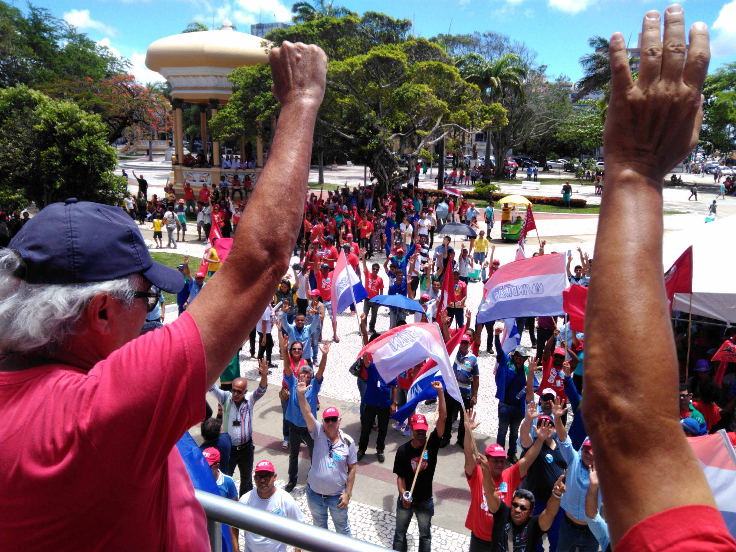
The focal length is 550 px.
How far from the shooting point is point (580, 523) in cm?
484

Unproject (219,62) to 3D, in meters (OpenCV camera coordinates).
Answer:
(-7.71, -11.10, 28.48)

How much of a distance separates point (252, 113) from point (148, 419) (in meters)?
27.0

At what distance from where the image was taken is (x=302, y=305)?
12.1 m

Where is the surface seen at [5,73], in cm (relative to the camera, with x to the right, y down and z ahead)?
(-2035, -1136, 3083)

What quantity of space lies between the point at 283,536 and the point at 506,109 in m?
48.9

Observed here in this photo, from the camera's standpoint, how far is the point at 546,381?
741cm

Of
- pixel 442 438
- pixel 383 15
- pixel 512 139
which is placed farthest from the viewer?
pixel 512 139

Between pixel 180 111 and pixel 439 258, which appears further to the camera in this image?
pixel 180 111

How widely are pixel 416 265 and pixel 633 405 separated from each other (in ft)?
45.7

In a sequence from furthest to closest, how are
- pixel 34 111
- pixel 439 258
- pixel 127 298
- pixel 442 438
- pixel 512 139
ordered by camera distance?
pixel 512 139 → pixel 34 111 → pixel 439 258 → pixel 442 438 → pixel 127 298

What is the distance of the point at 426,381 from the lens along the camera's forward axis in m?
6.86

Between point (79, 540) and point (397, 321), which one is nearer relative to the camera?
point (79, 540)

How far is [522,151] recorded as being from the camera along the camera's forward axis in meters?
71.9

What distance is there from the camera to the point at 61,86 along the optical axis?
30109 mm

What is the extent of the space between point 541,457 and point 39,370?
5270 millimetres

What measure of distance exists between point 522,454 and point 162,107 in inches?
1705

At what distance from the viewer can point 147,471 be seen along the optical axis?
1006 millimetres

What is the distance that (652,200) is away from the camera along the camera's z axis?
2.92ft

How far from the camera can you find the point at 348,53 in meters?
27.0

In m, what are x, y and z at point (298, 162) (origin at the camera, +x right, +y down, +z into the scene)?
(-0.15, -0.24, 1.18)

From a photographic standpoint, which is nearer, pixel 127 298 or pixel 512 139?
pixel 127 298

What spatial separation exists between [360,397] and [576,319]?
3473 mm
